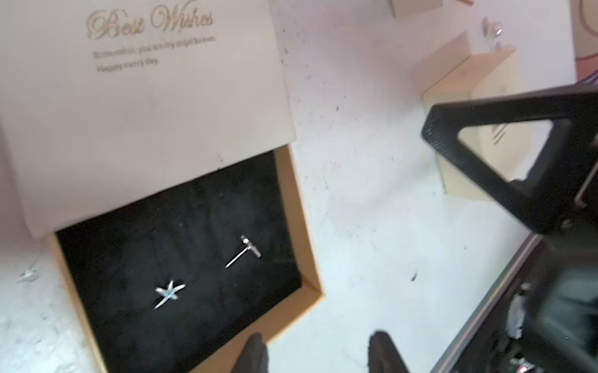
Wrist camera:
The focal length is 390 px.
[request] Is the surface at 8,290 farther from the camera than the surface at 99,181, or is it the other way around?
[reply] the surface at 8,290
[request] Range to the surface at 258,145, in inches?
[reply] 5.9 inches
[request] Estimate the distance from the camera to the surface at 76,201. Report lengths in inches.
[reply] 4.4 inches
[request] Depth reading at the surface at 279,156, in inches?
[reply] 6.7 inches
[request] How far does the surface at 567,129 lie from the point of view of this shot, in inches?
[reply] 6.3 inches
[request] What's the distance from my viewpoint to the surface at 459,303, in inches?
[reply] 12.7 inches
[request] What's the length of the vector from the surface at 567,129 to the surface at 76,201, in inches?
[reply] 7.3 inches
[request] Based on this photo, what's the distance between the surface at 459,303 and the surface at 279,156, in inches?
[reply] 9.0 inches
